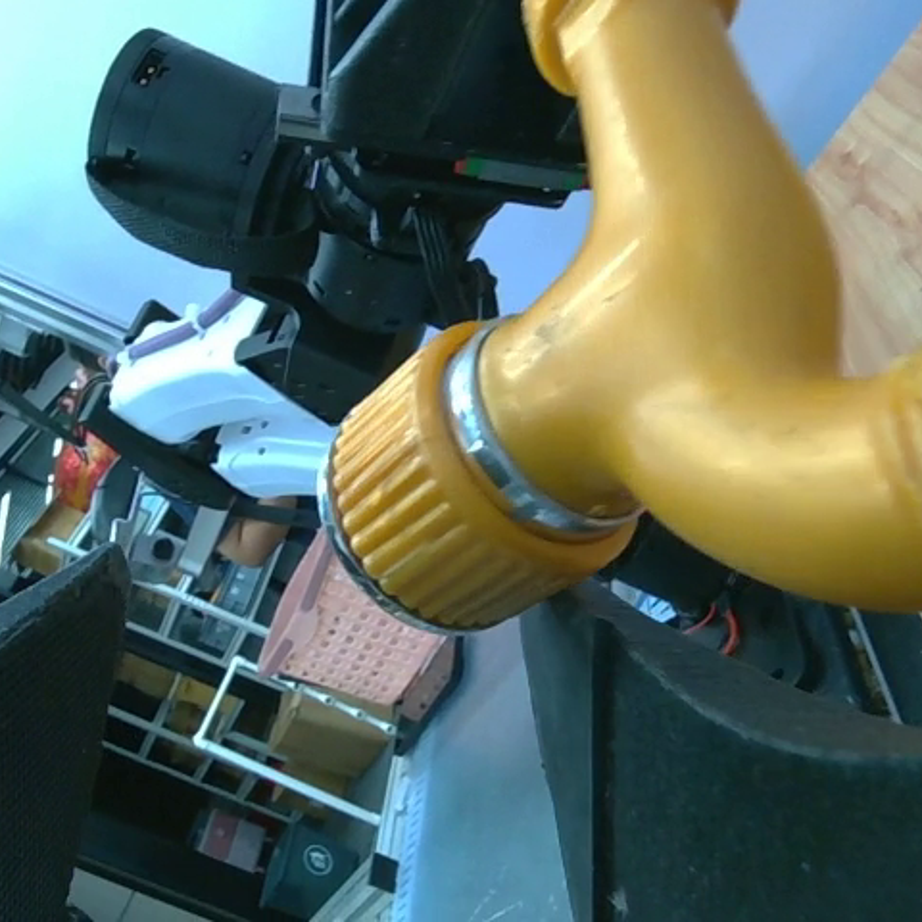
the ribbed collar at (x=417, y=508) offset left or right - 0.013 meters to the right
